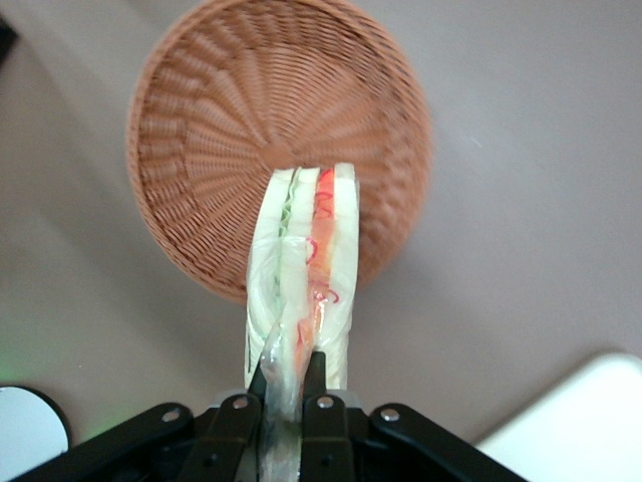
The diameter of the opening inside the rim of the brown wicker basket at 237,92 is 279 mm.
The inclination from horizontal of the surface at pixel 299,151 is 7 degrees.
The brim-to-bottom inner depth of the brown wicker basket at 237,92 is 48 mm.
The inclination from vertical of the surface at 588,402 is 89 degrees.
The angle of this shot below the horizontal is 75 degrees.
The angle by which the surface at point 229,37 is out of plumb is 29 degrees.
